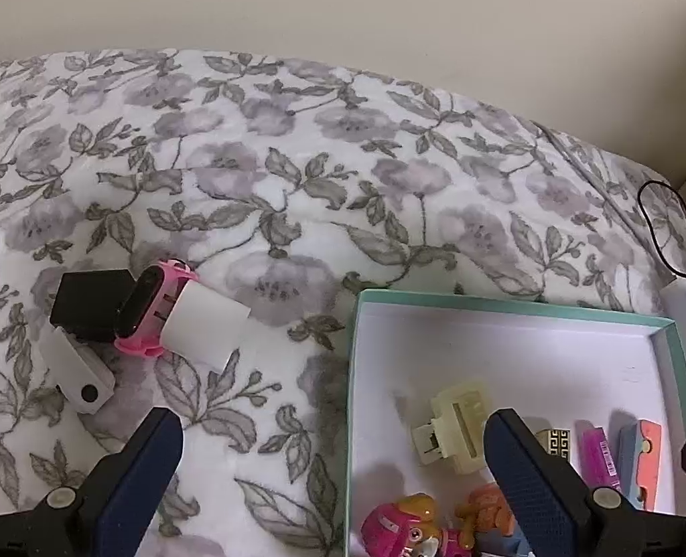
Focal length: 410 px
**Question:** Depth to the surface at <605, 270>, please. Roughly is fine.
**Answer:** 0.33 meters

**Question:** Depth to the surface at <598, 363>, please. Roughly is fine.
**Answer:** 0.28 meters

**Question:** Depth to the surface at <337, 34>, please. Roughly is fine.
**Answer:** 0.41 meters

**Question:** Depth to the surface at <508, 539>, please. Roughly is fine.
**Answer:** 0.17 meters

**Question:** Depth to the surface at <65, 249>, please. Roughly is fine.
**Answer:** 0.26 meters

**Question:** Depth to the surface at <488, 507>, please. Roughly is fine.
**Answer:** 0.19 meters

